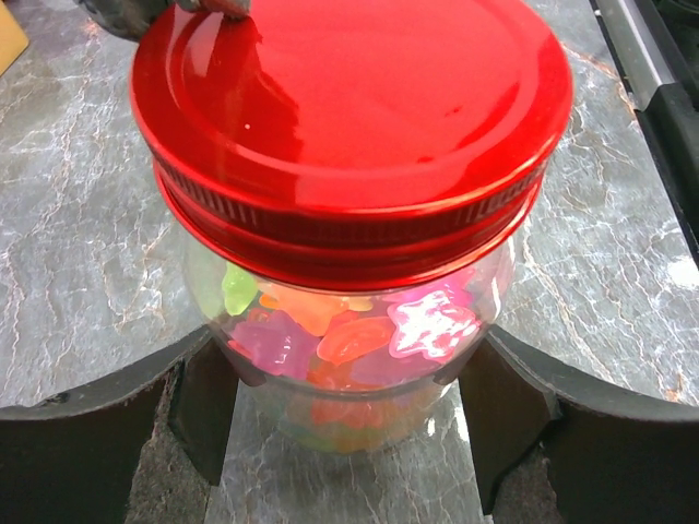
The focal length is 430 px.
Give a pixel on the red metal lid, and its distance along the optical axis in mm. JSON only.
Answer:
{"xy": [350, 120], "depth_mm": 54}

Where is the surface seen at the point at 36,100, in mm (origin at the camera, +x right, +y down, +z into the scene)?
(-207, -105, 274)

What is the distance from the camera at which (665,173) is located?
22.9cm

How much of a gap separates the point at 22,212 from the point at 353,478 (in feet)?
0.710

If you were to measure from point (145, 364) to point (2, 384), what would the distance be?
129 millimetres

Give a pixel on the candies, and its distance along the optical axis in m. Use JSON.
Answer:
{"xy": [360, 328], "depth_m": 0.068}

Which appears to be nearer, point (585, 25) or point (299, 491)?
point (299, 491)

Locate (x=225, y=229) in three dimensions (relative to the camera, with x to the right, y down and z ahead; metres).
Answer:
(-0.016, -0.004, 0.051)

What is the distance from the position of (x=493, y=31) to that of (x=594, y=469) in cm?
6.6

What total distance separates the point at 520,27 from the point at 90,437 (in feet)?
0.286

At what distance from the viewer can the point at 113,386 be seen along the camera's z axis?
0.265 ft

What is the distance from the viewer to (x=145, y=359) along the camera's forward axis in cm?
9.7

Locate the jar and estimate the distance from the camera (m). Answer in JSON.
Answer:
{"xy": [350, 377], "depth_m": 0.076}

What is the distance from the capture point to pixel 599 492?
63 mm

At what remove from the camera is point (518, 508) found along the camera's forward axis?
9.1cm

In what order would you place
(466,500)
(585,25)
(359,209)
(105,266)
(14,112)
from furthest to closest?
(585,25) > (14,112) > (105,266) > (466,500) > (359,209)

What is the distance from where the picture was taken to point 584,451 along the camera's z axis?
0.064 meters

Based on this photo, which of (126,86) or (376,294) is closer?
(376,294)

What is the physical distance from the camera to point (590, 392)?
3.01 inches

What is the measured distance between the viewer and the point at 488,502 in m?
0.111
